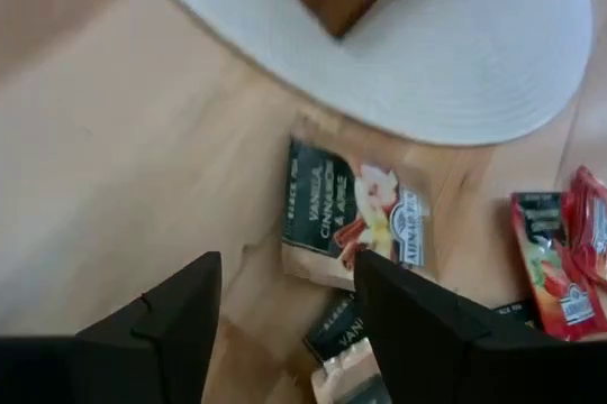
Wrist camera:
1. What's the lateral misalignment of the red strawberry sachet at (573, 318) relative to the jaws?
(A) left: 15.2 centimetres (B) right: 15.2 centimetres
B
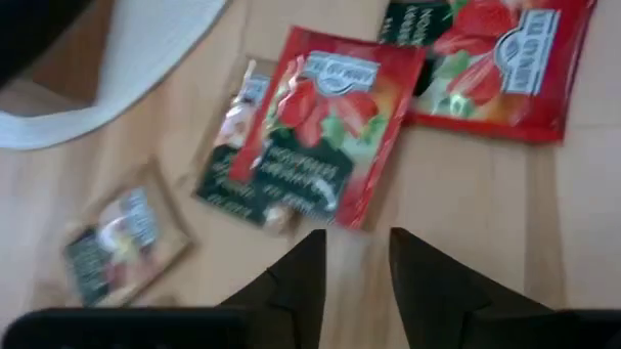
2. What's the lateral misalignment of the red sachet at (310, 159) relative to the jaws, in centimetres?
Left: 1.9 centimetres.
